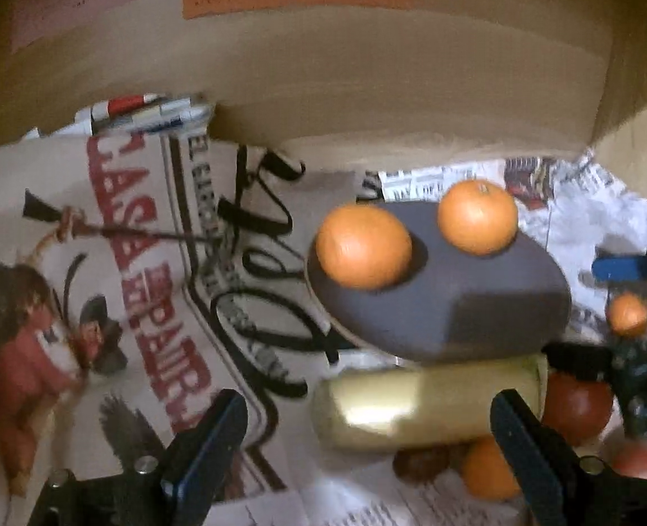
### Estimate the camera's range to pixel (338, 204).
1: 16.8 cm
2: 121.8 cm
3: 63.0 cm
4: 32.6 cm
4

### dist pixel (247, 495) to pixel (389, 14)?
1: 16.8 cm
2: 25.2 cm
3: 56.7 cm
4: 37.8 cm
4

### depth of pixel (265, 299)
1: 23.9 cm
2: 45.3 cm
1

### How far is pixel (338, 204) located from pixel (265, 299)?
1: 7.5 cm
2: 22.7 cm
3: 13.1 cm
3

